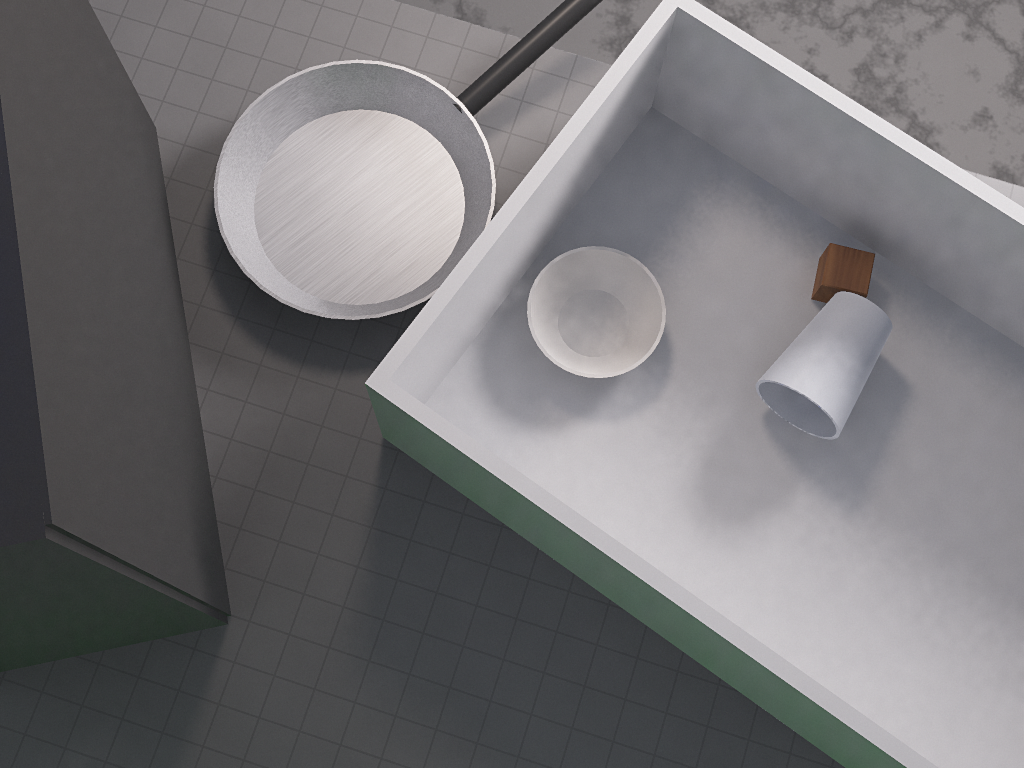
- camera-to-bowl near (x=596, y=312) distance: 1.130 m
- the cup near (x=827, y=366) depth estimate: 1.046 m
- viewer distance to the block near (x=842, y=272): 1.106 m
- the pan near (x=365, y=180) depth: 1.162 m
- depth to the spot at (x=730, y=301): 1.139 m
